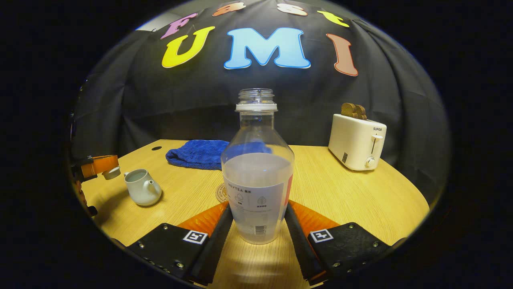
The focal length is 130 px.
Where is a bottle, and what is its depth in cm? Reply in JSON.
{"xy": [257, 155], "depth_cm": 8.7}
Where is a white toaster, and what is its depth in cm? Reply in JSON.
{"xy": [357, 137], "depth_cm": 26.2}
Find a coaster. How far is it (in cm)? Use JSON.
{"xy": [221, 196], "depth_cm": 24.0}
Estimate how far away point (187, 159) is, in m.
0.363
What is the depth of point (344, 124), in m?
0.333
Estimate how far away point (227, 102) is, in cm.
51.1
